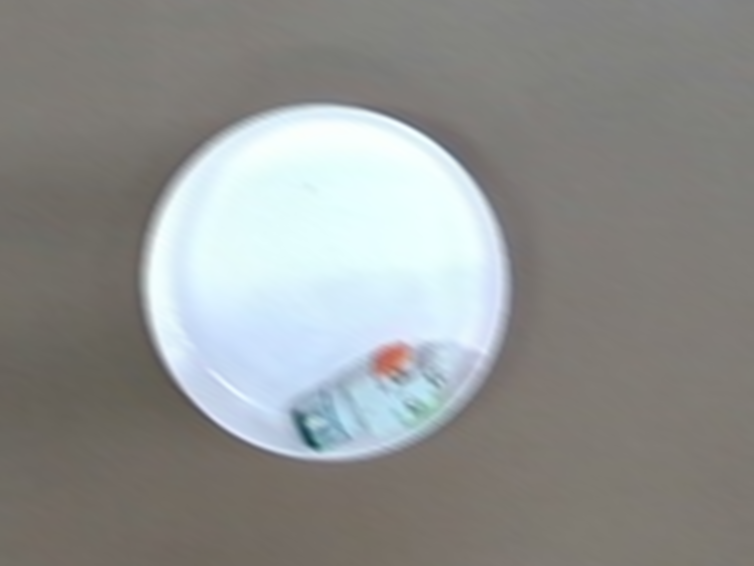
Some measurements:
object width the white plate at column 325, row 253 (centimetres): 18.5
